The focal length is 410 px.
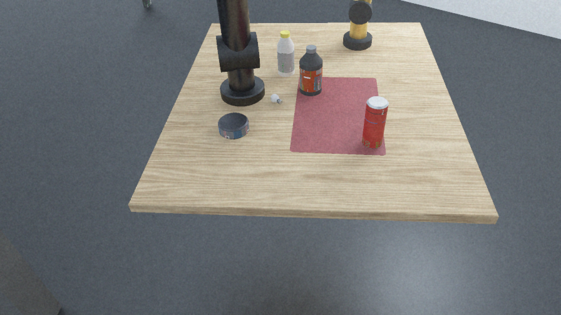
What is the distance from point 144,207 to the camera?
971 millimetres

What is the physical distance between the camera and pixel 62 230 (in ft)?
6.554

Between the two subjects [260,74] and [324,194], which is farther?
[260,74]

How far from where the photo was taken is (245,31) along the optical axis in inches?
43.47

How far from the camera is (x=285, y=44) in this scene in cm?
129.0

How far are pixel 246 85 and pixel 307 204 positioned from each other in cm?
46.2

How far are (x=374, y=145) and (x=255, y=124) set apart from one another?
341 mm

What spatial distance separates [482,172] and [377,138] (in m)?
1.405

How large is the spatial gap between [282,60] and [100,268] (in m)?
1.249

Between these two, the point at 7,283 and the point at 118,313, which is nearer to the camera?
the point at 7,283

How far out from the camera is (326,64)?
141.0cm

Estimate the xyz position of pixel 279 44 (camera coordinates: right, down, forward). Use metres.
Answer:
(-0.003, -0.357, 1.299)

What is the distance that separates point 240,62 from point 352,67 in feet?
1.400

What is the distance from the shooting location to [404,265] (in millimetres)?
1781

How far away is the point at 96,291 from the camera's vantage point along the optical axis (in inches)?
68.77

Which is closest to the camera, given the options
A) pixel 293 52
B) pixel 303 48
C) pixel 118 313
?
pixel 293 52

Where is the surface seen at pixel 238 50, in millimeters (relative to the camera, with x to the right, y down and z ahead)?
(-117, -297, 1142)

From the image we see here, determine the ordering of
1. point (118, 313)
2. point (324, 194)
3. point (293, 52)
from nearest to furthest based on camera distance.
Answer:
point (324, 194)
point (293, 52)
point (118, 313)

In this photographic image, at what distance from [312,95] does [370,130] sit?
29.2cm

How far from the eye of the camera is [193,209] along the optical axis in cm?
96.2

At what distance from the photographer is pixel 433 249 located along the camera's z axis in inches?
72.32

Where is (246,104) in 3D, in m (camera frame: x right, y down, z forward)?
(-0.103, -0.159, 1.237)
